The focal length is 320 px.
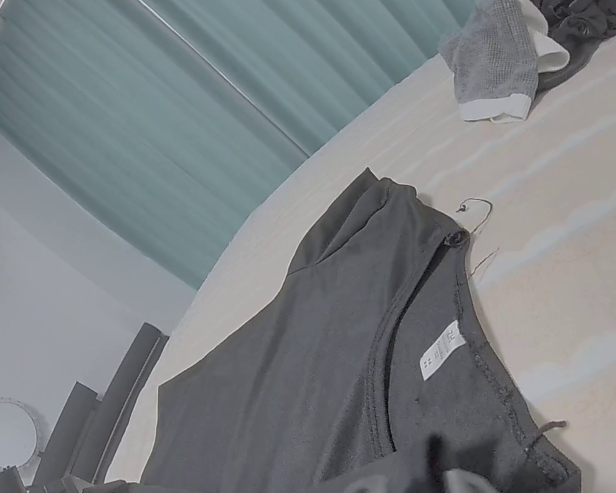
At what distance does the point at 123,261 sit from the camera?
249.6 cm

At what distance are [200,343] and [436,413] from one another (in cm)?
64.5

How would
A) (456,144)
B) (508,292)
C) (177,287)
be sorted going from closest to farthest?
(508,292)
(456,144)
(177,287)

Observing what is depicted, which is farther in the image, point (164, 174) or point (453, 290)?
point (164, 174)

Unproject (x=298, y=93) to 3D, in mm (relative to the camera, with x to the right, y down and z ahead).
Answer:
(-79, -772, 1644)

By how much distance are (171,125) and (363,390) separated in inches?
82.79

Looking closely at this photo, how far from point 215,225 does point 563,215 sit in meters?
2.35

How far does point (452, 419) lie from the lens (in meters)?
0.12

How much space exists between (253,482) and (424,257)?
0.21 meters

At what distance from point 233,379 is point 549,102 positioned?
439mm

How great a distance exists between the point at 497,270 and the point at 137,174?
2.45m

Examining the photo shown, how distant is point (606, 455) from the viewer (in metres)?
0.06

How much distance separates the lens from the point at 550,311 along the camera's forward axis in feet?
0.37

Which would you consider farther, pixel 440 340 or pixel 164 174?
pixel 164 174

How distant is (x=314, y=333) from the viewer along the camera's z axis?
0.904ft

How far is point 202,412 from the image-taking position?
385mm

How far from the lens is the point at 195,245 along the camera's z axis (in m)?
2.52

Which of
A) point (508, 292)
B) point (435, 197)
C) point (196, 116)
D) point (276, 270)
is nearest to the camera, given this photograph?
point (508, 292)

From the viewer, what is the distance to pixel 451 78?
561 millimetres

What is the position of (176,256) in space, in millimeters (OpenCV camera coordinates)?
(-1050, 55, 2626)

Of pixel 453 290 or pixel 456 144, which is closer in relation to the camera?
pixel 453 290

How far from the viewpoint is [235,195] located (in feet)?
7.04

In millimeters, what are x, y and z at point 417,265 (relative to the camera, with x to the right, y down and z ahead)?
(74, 12, 212)
